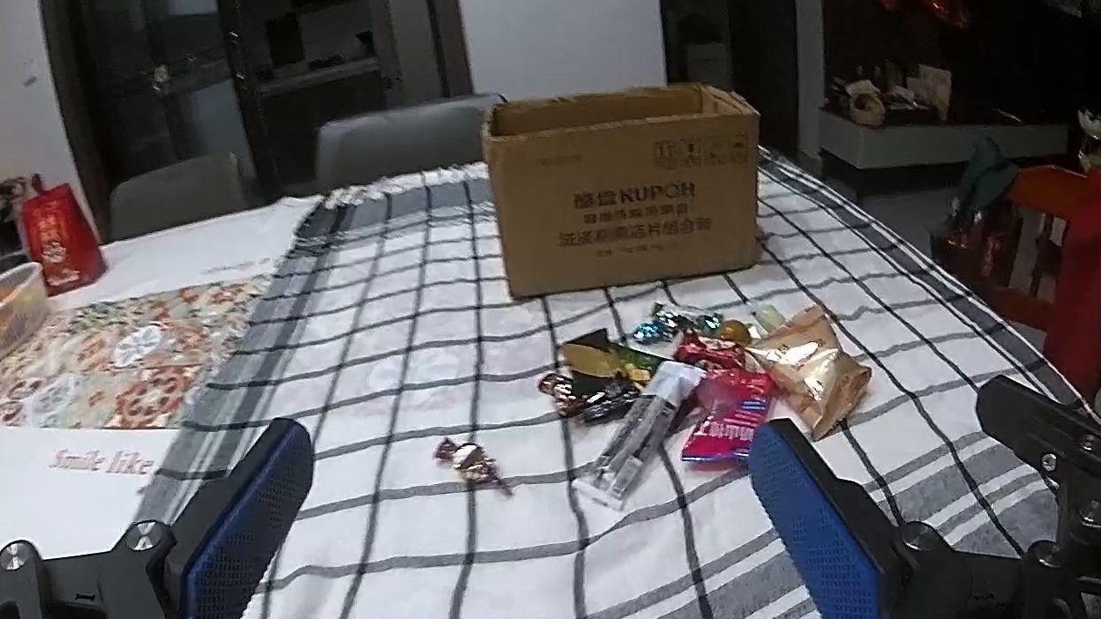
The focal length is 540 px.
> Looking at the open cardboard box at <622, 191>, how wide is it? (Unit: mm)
227 mm
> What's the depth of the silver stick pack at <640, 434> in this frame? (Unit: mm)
302 mm
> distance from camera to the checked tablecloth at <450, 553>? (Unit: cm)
26.4 cm
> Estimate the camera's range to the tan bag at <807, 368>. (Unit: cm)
30.7 cm
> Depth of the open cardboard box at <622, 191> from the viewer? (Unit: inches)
17.3 in
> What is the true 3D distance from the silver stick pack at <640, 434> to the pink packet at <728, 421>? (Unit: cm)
5.3 cm
